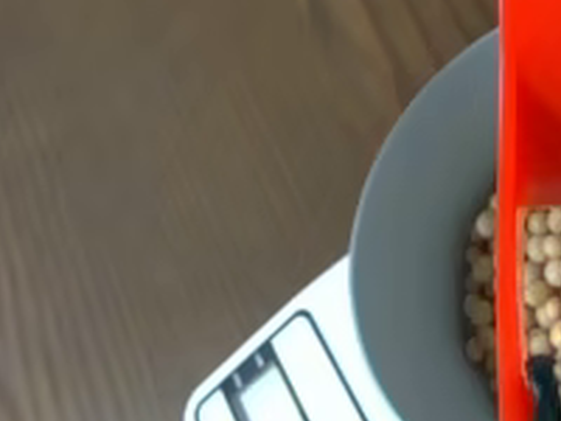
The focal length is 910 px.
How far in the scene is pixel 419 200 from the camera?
227mm

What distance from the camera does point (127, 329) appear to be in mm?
367

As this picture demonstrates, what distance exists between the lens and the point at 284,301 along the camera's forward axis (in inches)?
13.00

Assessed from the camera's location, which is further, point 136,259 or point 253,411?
point 136,259

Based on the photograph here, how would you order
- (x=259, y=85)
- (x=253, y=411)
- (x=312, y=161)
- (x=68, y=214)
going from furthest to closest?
(x=68, y=214) → (x=259, y=85) → (x=312, y=161) → (x=253, y=411)

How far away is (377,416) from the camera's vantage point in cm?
26.8

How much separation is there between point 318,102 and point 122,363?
12.2cm

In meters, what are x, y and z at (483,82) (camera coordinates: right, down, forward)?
(0.050, -0.032, 0.223)

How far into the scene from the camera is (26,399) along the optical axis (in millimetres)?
383

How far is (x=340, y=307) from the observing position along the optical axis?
0.945ft

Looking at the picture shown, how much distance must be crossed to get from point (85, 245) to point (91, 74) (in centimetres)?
8.4

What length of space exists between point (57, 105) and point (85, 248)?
7.8cm

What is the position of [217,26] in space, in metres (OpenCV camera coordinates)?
(-0.024, -0.077, 0.401)

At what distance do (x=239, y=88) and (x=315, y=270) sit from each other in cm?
9.3

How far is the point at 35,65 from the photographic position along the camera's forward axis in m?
0.458

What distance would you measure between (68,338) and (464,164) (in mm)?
205

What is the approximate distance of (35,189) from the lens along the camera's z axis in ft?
1.397

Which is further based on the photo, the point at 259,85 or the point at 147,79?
the point at 147,79

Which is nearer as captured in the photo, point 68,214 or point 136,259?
point 136,259

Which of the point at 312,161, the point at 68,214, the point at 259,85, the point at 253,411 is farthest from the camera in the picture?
the point at 68,214

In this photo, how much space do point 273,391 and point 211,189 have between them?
0.330 feet

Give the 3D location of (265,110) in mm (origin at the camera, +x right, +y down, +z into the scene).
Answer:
(-4, -39, 368)

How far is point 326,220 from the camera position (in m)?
0.332
